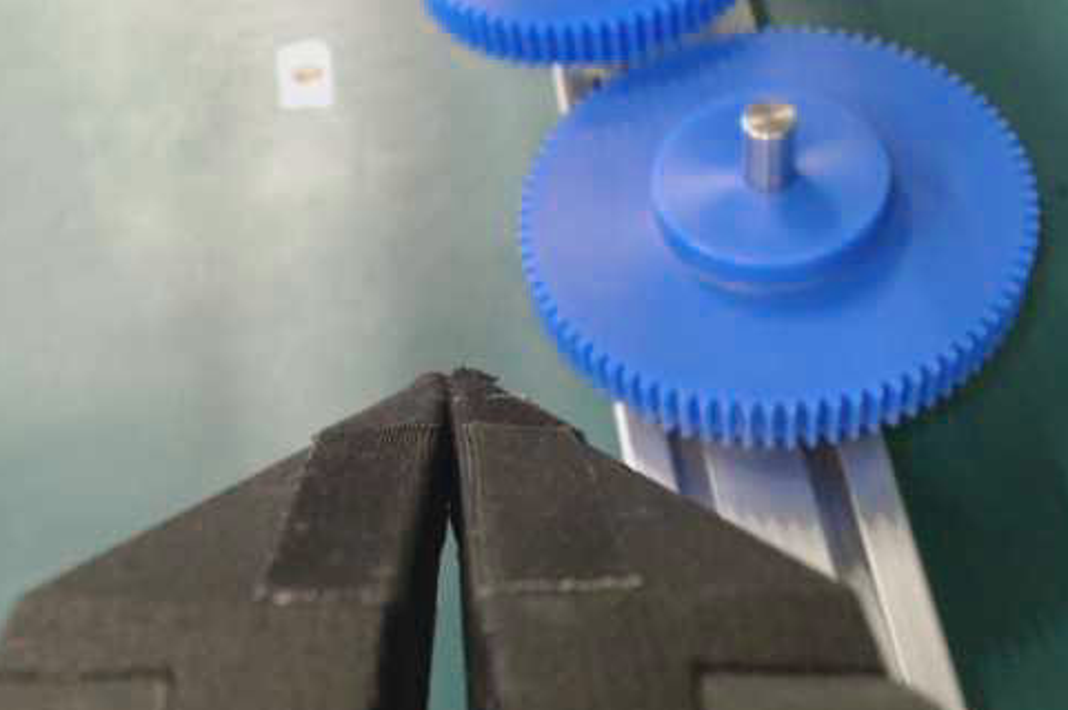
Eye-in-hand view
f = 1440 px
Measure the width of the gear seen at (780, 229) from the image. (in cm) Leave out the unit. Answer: 11.7
